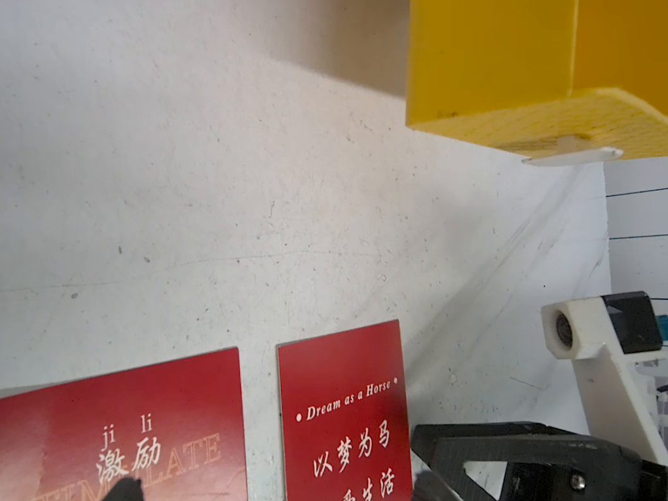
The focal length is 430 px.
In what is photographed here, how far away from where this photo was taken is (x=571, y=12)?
0.138 meters

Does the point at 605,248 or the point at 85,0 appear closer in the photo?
the point at 85,0

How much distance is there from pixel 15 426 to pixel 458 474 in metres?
0.202

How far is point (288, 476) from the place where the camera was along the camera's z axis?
19.5 centimetres

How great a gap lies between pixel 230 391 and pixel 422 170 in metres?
0.193

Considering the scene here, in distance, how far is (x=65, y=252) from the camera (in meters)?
0.125

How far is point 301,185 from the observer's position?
8.30 inches

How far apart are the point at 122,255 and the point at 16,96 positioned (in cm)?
5.7

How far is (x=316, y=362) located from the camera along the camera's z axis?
0.213 meters

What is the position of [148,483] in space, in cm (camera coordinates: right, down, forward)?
(-6.7, 7.8, 14.4)

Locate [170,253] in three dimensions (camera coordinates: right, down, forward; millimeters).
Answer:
(-62, 1, 155)

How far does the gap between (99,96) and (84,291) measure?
0.209 feet

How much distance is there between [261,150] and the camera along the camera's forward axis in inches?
7.55

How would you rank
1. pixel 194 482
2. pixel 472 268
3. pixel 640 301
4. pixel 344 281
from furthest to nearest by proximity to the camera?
pixel 472 268, pixel 640 301, pixel 344 281, pixel 194 482

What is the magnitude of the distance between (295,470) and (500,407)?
0.231m

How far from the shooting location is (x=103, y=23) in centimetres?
13.8

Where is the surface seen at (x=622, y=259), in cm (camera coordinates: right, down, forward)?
(39.7, 1.0, 68.2)

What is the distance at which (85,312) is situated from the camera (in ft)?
0.426

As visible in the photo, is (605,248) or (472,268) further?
(605,248)

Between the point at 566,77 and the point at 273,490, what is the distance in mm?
182

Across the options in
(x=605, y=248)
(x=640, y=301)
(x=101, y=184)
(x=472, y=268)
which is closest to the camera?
(x=101, y=184)

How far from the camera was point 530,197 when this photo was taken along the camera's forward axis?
456 mm

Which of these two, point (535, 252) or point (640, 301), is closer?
point (640, 301)
